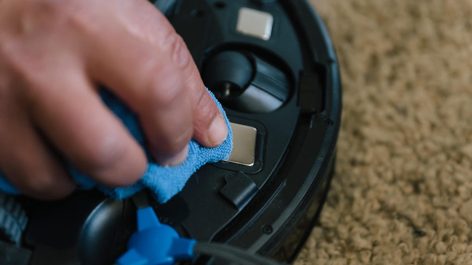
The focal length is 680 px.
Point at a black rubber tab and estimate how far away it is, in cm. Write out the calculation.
Pixel: (238, 189)
Endpoints: (233, 174), (243, 206)
Span in the image = √((243 - 233)² + (206 - 174)²) = 34 px
True span ≈ 1.6 cm
Distance from the camera = focal length · true span / span in the image = 680 · 1.6 / 34 = 32.0 cm
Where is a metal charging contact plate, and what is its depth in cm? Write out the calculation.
Pixel: (243, 144)
Endpoints: (243, 125), (243, 164)
Span in the image = 164 - 125 = 39 px
True span ≈ 1.9 cm
Distance from the camera = focal length · true span / span in the image = 680 · 1.9 / 39 = 33.1 cm
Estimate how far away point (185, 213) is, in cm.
30.8
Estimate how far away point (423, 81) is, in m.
0.423
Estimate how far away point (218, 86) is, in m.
0.351
